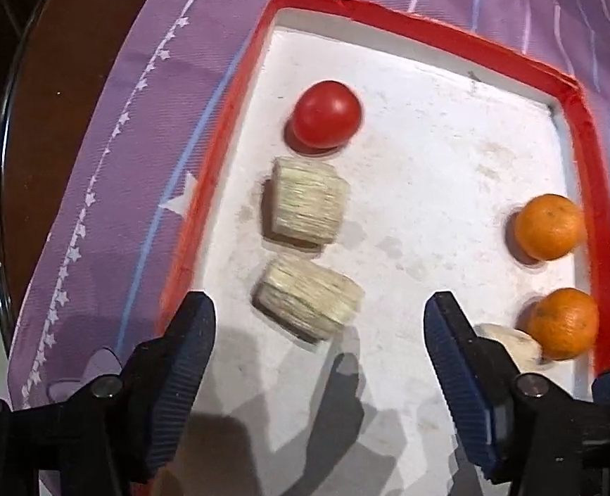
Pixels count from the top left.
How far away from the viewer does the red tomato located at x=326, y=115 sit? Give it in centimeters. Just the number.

18.4

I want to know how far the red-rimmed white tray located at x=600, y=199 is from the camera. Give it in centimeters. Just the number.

19.9

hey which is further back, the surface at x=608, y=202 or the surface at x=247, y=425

surface at x=608, y=202

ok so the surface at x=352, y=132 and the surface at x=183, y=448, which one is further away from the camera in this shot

surface at x=352, y=132

